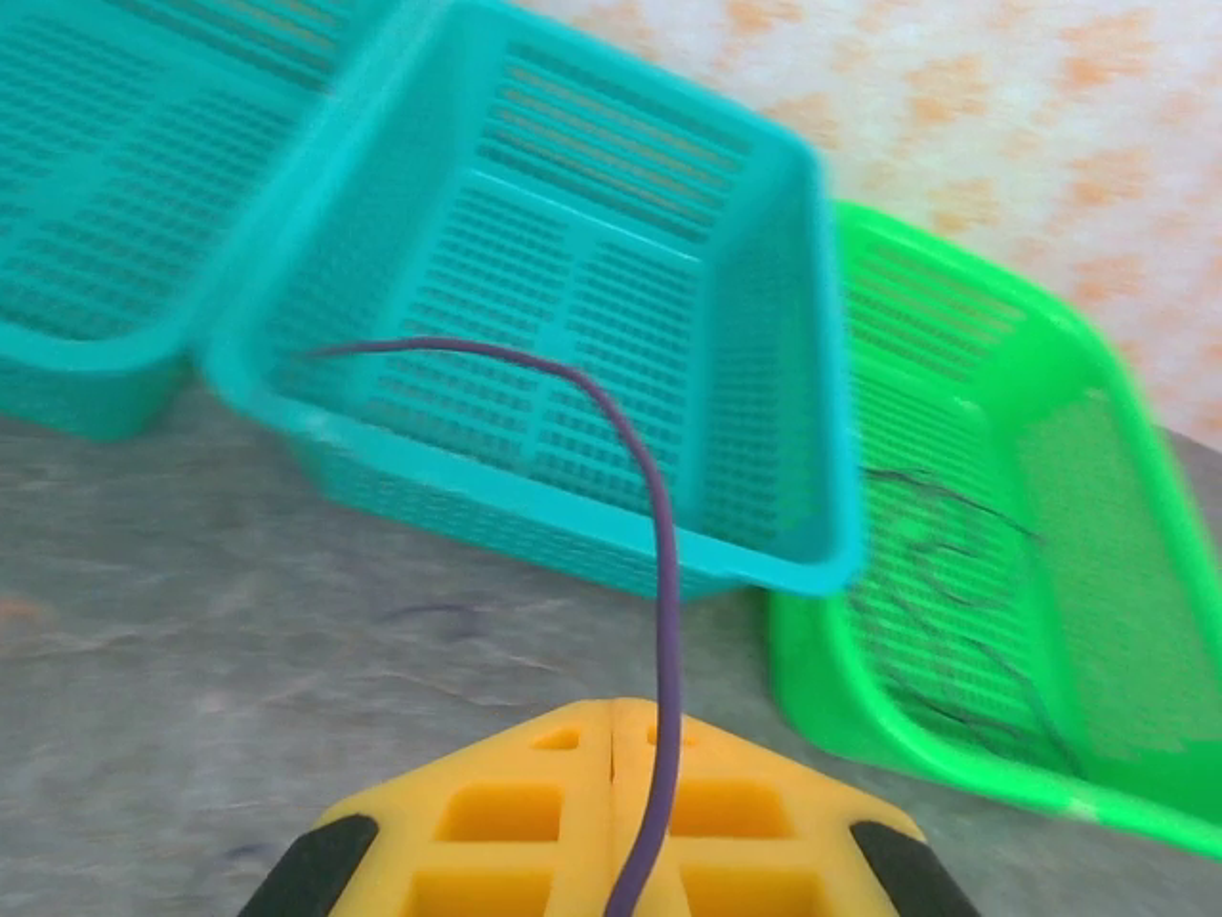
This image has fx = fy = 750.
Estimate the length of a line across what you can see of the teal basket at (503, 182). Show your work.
Real size: about 26.8 cm
Opposite edges: (258, 201), (847, 386)
Size in the image = sqrt((847 - 258)^2 + (386 - 201)^2) = 617 px
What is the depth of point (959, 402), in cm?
58.0
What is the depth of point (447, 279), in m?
0.45
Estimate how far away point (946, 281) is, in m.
0.53
